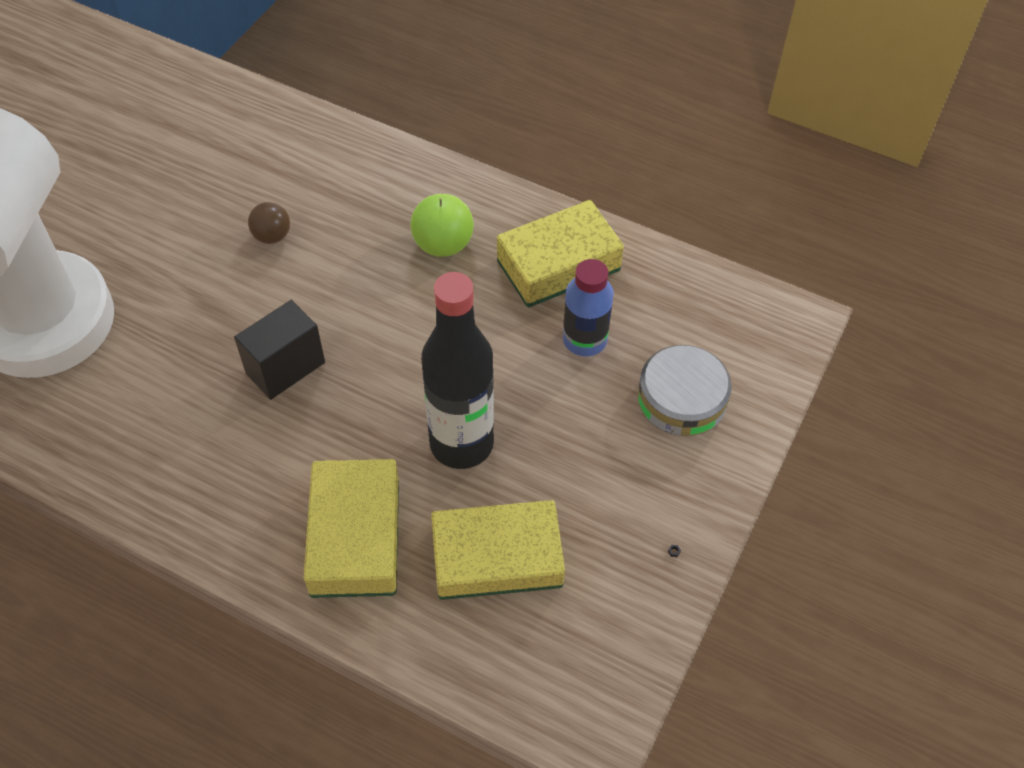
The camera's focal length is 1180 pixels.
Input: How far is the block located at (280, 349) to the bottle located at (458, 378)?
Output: Looks like 20.5 cm.
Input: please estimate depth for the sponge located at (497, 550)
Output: It's roughly 100.2 cm from the lens.
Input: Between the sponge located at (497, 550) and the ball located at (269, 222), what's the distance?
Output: Around 42.9 cm, point to point.
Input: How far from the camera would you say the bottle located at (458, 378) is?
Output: The camera is 96.2 cm from the bottle located at (458, 378).
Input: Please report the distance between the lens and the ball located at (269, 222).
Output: Approximately 119.4 cm.
